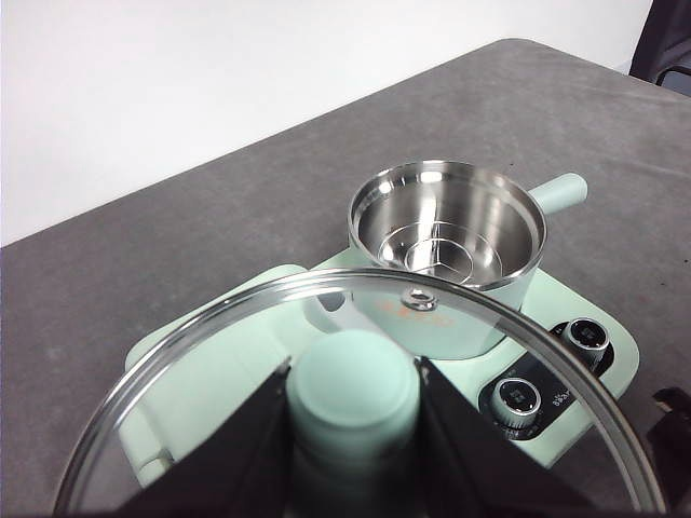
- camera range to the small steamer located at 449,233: 46.0 centimeters
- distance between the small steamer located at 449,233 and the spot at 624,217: 28.3 centimeters
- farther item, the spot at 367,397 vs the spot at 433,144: the spot at 433,144
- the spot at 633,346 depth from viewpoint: 40.8 centimeters
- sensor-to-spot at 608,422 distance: 14.2 centimeters
